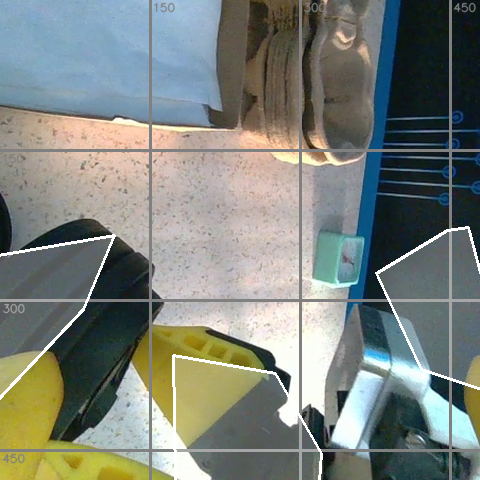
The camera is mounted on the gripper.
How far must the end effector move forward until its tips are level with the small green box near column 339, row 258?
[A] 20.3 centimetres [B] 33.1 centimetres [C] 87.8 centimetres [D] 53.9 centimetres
[B] 33.1 centimetres
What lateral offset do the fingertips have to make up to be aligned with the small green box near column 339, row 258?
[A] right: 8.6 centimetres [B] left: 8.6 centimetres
[A] right: 8.6 centimetres
